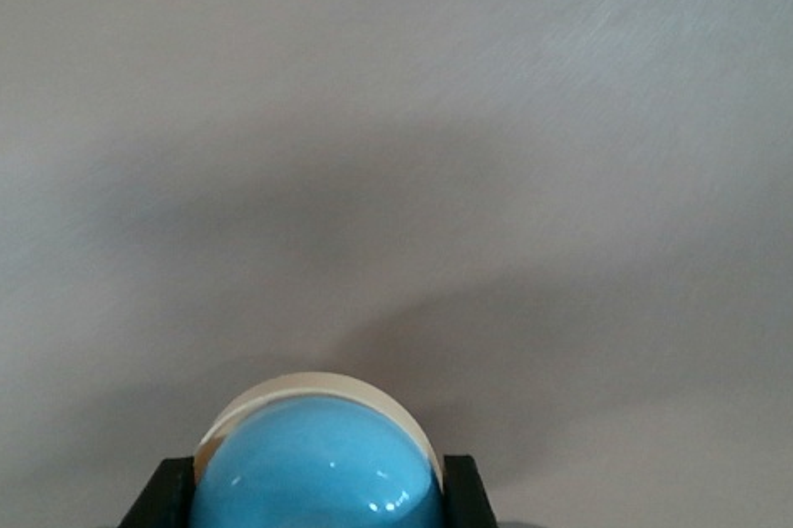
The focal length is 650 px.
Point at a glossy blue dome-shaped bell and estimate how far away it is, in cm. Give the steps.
Location: (316, 512)
Endpoints: (193, 510), (441, 510)
Size in the image = 441 - 193 = 248 px
Real size ≈ 5.2 cm
Depth = focal length · real size / size in the image = 650 · 5.2 / 248 = 13.6 cm
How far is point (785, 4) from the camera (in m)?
0.17
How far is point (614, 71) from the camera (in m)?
0.17
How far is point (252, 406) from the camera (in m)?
0.15
